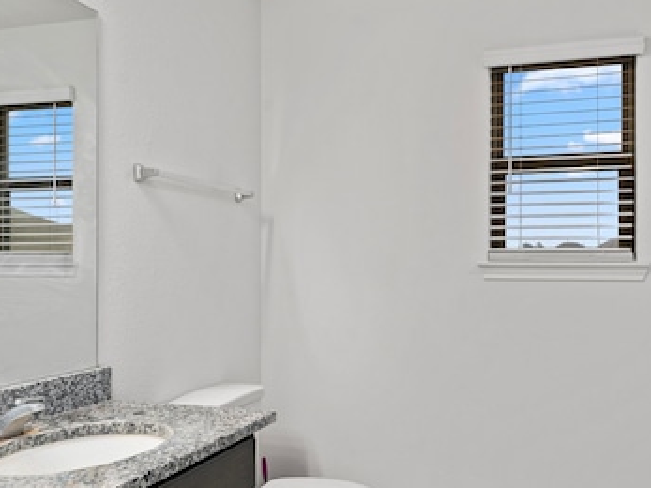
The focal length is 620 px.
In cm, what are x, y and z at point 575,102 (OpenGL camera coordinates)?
(103, 58, -243)

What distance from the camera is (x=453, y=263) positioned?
8.47 feet

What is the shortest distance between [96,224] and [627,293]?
192 cm

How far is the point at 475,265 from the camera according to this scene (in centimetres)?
254

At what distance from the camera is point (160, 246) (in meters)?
2.31

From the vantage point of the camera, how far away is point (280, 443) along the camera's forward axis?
9.48 ft

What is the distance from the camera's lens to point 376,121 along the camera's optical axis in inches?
108

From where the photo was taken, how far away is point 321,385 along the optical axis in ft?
9.22

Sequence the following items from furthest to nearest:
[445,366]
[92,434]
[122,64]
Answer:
[445,366] → [122,64] → [92,434]

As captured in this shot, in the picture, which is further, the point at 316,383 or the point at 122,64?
the point at 316,383

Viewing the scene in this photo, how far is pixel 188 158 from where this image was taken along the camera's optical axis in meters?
2.47

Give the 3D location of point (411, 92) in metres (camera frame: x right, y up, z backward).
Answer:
(0.38, 0.65, -2.67)

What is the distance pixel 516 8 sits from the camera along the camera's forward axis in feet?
8.24

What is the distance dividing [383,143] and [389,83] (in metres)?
0.26

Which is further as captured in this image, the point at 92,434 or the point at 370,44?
the point at 370,44

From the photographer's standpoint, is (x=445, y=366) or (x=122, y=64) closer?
(x=122, y=64)

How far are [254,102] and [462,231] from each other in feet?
3.69

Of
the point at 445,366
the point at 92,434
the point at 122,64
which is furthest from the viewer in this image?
the point at 445,366

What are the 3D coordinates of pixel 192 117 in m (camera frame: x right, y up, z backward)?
(-0.49, 0.48, -2.50)

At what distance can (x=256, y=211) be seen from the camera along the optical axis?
2.92m

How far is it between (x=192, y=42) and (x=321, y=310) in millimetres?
1221

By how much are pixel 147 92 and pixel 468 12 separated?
134 centimetres

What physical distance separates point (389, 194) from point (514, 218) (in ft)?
1.83
